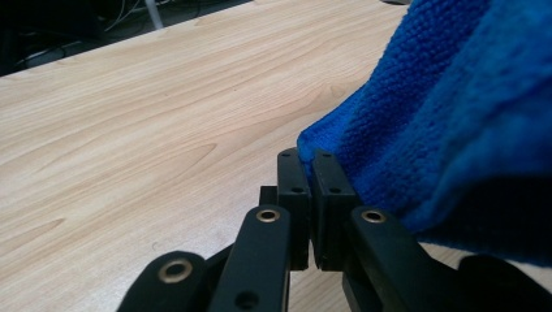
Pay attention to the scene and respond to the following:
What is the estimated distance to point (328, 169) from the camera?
9.3 centimetres

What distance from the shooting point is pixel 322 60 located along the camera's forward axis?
0.254m

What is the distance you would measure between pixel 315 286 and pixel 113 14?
1.841 meters

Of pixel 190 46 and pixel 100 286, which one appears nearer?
pixel 100 286

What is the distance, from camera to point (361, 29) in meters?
0.286

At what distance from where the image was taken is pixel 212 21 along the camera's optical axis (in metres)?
0.300

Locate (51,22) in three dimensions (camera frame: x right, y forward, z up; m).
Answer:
(-0.982, 1.224, 0.584)

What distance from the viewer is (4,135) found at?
0.664 ft

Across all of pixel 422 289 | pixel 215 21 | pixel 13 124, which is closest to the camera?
pixel 422 289

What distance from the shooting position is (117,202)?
0.169 meters

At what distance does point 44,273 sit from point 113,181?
5.8 centimetres

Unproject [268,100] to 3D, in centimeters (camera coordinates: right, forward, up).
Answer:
(-0.6, 22.2, 4.4)

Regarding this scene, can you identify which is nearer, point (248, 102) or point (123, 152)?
point (123, 152)

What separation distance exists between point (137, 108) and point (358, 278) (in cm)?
20.7

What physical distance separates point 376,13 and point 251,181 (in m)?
0.247

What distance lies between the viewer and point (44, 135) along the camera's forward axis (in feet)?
0.663

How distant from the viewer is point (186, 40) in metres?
0.277
